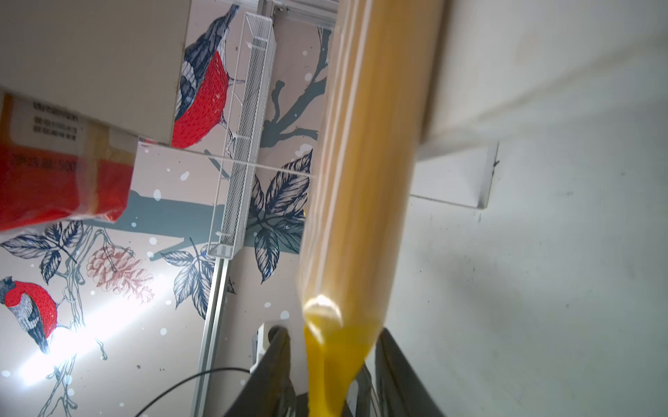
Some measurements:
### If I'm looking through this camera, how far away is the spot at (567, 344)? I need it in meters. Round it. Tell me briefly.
From the lens, the spot at (567, 344) is about 0.16 meters away.

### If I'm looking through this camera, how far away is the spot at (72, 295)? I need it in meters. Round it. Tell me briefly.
From the lens, the spot at (72, 295) is about 0.55 meters away.

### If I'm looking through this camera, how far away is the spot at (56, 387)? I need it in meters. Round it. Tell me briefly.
From the lens, the spot at (56, 387) is about 0.55 meters away.

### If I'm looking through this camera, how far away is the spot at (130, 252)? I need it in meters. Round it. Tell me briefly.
From the lens, the spot at (130, 252) is about 0.56 meters away.

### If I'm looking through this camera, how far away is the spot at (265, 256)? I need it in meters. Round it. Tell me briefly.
From the lens, the spot at (265, 256) is about 0.59 meters away.

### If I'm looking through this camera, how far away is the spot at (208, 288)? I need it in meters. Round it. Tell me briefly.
From the lens, the spot at (208, 288) is about 0.58 meters away.

